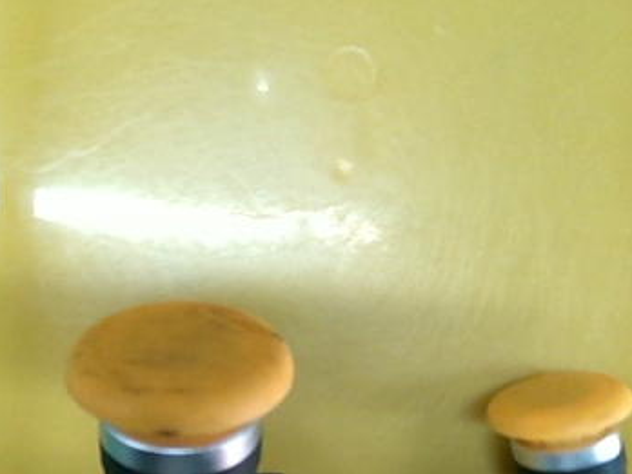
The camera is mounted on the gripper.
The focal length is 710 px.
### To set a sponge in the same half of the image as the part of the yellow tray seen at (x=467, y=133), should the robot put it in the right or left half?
right

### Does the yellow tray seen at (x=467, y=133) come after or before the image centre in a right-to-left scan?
before

